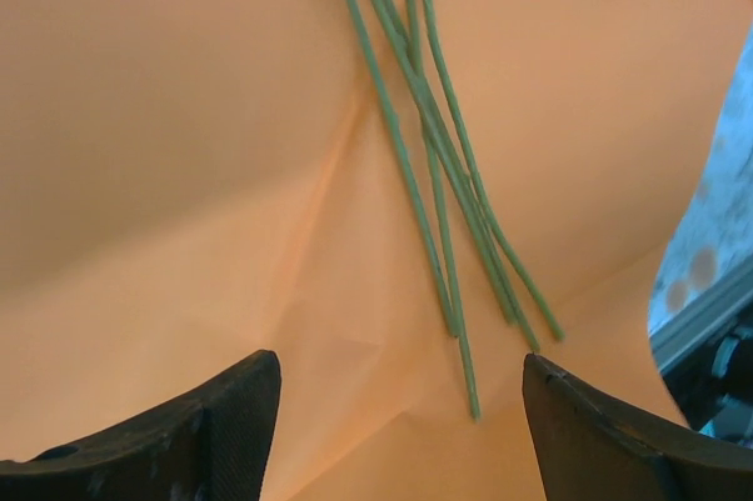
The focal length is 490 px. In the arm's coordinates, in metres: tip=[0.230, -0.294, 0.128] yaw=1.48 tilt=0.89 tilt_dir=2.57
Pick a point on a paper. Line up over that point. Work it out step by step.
Paper: at (207, 211)
Where the gripper would land: (290, 315)
Gap right in the image: about -0.039 m
Gap up in the image: about 0.052 m
Image right, in the arm's axes = (cos(yaw), sin(yaw)) = (cos(1.48), sin(1.48)) = (0.091, 0.996)
Image up, in the arm's axes = (-sin(yaw), cos(yaw)) = (-0.996, 0.091)
Move = gap right * image right + gap up * image up = -0.039 * (0.091, 0.996) + 0.052 * (-0.996, 0.091) = (-0.055, -0.034) m
Target = tip + move = (0.230, -0.294) + (-0.055, -0.034) = (0.175, -0.328) m
Length of the move = sqrt((-0.055)^2 + (-0.034)^2) = 0.065 m
Lined up before the move (within 0.02 m)? 0.065 >= 0.02, so no
